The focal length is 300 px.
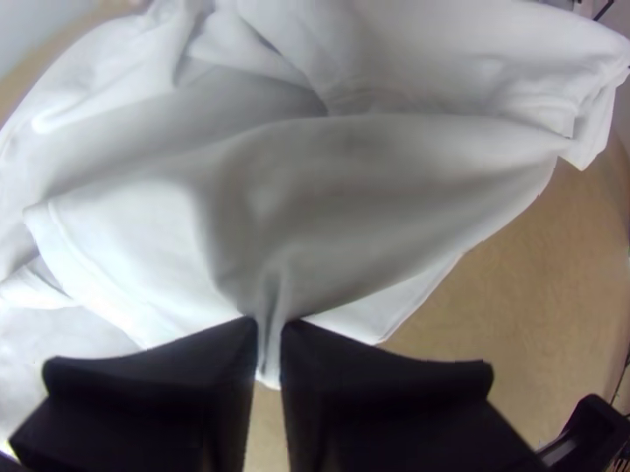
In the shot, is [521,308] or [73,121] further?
[521,308]

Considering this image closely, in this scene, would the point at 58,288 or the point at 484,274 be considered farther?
the point at 484,274

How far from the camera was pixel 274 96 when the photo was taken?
16.5 cm

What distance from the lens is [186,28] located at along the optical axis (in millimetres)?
154

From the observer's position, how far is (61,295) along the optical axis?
0.124 m

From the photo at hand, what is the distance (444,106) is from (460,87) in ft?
0.093

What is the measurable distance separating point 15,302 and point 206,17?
0.231 metres

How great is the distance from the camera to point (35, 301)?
11.8 centimetres

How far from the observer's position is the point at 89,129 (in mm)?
147

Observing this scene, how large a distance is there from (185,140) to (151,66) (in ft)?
0.192

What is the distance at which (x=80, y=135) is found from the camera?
145 millimetres

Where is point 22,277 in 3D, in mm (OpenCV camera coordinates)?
(-176, 25, 117)

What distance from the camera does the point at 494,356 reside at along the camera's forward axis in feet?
0.555

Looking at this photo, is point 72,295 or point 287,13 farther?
point 287,13

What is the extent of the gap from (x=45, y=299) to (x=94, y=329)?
39 mm

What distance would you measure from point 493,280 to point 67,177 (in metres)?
0.290

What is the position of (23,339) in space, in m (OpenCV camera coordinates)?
(-0.175, 0.065, 0.110)

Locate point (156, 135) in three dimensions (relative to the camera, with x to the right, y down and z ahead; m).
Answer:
(-0.093, -0.062, 0.155)

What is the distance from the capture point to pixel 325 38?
6.73 inches

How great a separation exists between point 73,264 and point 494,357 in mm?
269

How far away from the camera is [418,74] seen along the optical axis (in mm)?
183
